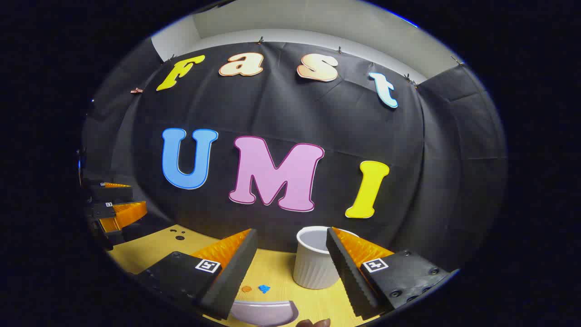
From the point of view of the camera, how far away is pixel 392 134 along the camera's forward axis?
18.85 inches

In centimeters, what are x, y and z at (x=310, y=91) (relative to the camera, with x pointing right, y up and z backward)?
(6.7, 29.8, -44.0)

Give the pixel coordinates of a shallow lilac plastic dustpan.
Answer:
(264, 312)

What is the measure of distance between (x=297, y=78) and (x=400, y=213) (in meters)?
0.788

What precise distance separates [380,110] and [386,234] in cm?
64.2

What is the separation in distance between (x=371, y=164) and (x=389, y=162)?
0.105 metres

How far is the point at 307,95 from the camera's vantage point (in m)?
0.440

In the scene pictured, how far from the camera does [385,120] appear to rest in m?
0.471

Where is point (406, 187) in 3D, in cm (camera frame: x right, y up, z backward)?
(52.8, -10.8, -50.6)

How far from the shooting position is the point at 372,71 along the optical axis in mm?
448

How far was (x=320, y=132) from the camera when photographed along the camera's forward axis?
456mm

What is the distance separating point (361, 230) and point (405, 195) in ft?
0.921

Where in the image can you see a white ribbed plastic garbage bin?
(314, 265)

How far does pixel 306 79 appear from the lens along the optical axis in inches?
17.08

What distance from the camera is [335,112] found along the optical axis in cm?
45.4

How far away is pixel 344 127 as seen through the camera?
46.2cm
